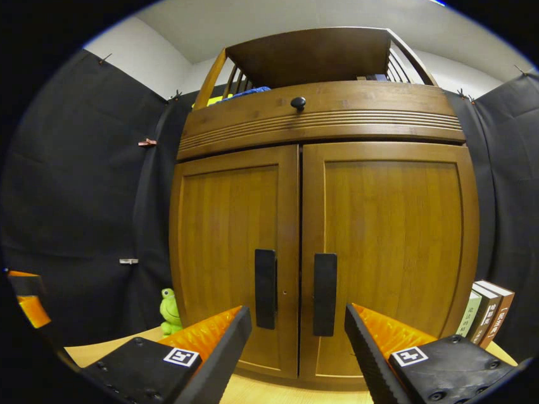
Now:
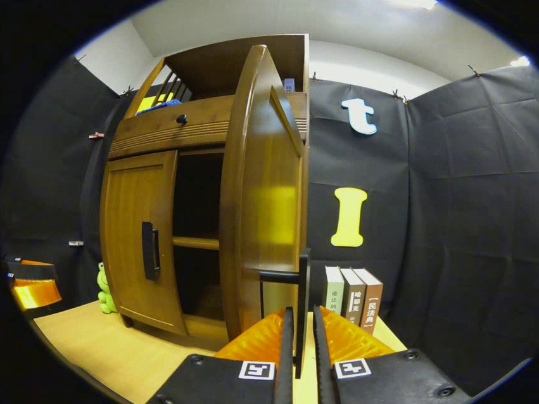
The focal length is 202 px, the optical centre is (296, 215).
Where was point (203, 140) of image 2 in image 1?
[339, 131]
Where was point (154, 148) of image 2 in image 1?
[256, 142]
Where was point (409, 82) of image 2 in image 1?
[465, 82]
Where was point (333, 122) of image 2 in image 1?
hidden
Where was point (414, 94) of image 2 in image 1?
[477, 94]
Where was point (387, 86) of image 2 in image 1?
[449, 85]
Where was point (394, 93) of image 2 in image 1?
[460, 92]
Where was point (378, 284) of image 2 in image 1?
[510, 294]
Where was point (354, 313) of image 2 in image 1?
[484, 326]
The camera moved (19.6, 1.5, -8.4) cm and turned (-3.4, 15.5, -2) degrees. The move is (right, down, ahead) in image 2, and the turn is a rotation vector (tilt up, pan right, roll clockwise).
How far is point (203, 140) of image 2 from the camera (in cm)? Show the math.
Match in image 1: (339, 131)
Lens distortion: too large to triangulate
Depth by eye: about 37.6 cm
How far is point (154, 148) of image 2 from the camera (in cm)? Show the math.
Match in image 1: (256, 142)
Lens distortion: too large to triangulate
Depth by eye: about 37.4 cm
